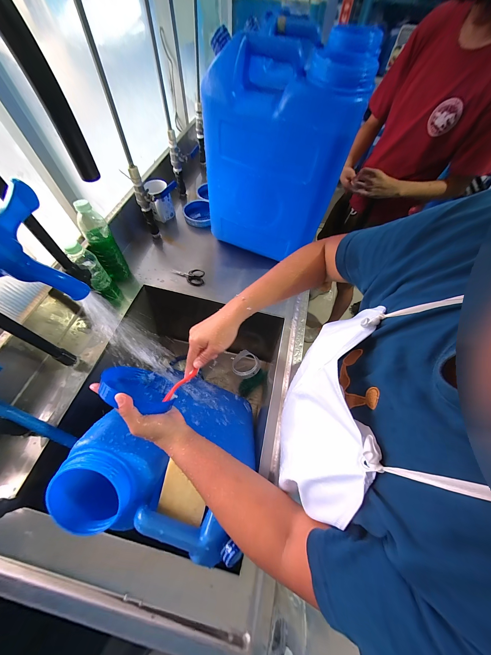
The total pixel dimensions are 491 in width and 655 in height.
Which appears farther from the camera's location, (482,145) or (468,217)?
(482,145)

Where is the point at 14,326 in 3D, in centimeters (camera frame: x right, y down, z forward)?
(-39.4, -0.1, 37.0)

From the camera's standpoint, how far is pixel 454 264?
0.196m

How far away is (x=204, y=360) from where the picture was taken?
37.4 centimetres

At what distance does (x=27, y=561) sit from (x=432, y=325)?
26.40 inches

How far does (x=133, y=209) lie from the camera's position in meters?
0.681

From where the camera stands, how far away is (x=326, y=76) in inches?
14.29

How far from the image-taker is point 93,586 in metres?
0.345

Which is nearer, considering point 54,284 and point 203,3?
point 54,284

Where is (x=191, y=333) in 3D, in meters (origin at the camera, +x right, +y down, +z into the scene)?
(-0.094, 0.011, 0.375)

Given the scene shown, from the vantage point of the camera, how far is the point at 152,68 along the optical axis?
77.3 centimetres

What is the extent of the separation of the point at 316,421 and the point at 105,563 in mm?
429

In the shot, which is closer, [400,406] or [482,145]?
[400,406]

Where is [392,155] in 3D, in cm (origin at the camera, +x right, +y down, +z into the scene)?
(53.0, -61.9, 77.9)

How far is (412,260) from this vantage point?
230mm

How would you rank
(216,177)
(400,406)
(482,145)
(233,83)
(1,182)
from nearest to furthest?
1. (400,406)
2. (1,182)
3. (233,83)
4. (216,177)
5. (482,145)

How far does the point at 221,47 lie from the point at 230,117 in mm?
119

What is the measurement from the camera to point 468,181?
2.440ft

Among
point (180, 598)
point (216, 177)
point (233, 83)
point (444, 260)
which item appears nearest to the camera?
point (444, 260)

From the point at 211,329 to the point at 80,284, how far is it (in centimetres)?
18.3

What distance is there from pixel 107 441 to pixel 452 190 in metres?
1.252

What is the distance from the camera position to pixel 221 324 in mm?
360

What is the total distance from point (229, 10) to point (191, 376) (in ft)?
6.393
